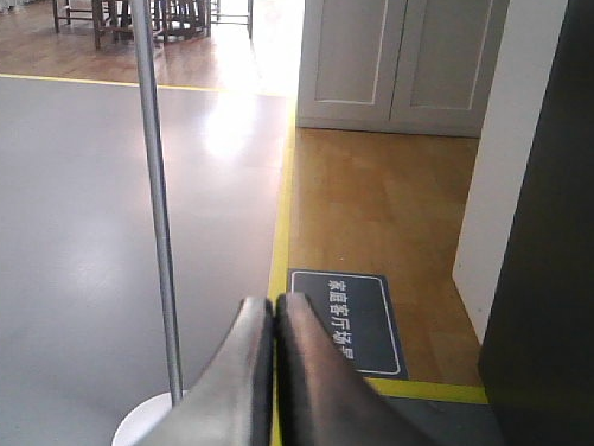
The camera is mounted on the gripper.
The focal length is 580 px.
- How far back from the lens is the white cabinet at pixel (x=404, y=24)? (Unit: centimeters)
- Approximately 271.0cm.
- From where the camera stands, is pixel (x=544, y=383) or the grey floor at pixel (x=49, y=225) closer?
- Pixel (x=544, y=383).
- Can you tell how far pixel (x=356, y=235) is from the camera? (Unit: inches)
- Approximately 80.2in.
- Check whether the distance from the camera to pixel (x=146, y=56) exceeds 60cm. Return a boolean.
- True
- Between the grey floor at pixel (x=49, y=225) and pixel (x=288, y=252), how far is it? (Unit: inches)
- Approximately 32.9in.
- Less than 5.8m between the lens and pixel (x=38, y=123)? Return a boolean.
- True
